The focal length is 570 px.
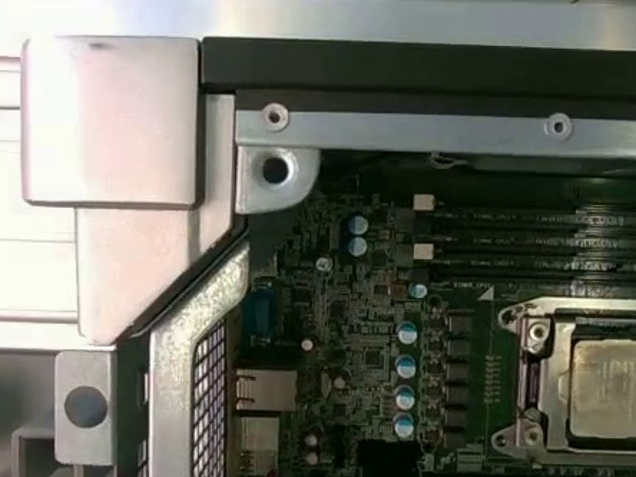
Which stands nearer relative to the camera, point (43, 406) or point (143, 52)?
point (143, 52)

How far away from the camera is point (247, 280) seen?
0.389ft

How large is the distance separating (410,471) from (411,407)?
114mm

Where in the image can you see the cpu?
(613, 386)

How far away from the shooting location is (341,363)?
252mm

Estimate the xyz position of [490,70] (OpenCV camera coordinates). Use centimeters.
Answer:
(3.0, -2.9, 9.7)

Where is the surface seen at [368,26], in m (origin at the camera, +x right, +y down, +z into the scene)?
(0.025, -0.102, 0.272)

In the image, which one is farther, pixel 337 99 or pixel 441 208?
pixel 441 208

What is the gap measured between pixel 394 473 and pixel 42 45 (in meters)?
0.12

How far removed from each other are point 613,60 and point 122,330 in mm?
100

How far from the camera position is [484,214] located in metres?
0.24

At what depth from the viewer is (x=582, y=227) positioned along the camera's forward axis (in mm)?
241

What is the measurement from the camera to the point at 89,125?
101mm

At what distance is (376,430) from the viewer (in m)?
0.25

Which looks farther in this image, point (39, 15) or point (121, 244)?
point (39, 15)

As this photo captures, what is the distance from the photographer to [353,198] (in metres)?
0.25

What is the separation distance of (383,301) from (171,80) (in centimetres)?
16.9

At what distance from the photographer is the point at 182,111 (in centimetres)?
10.0
